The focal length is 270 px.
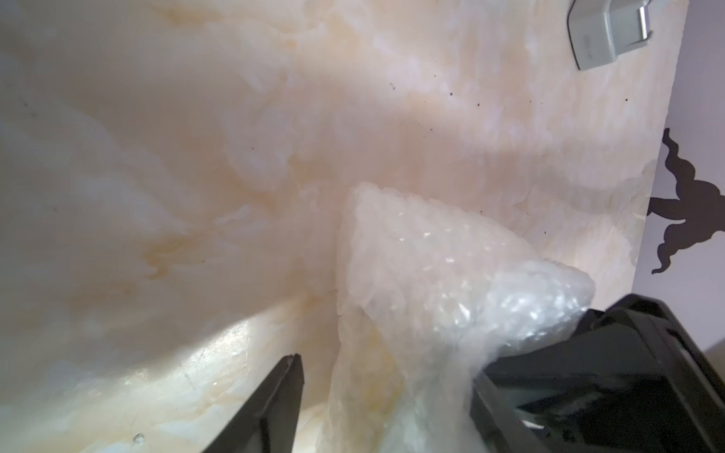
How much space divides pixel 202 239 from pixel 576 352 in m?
0.146

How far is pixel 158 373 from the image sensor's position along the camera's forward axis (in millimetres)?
99

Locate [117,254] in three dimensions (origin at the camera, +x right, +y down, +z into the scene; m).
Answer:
(-0.076, 0.008, 0.087)

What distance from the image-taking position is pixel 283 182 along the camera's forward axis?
11.1 centimetres

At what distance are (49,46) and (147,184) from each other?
37 mm

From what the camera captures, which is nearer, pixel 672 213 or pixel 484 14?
pixel 484 14

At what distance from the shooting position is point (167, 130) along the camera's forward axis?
88 millimetres

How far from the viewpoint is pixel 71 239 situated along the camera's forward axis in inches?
3.19

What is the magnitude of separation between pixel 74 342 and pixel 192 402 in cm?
4.3

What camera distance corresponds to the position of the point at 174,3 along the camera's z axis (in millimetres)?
83

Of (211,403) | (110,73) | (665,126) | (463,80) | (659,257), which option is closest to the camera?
(110,73)

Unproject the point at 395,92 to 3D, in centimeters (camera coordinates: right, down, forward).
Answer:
(1.6, -6.1, 13.2)

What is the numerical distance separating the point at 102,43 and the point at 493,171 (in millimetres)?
198

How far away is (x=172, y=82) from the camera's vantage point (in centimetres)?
8.6

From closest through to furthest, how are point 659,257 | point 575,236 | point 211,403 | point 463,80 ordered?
point 211,403, point 463,80, point 575,236, point 659,257

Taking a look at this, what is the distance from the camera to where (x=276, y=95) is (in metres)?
0.103

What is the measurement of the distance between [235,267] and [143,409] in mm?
54

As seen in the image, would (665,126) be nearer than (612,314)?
No

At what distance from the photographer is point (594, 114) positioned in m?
0.264

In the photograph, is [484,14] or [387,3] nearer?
[387,3]

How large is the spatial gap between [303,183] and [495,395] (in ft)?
0.310

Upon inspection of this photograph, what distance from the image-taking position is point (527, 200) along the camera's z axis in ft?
0.724

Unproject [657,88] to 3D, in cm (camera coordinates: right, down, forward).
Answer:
(41.3, -18.1, 36.4)
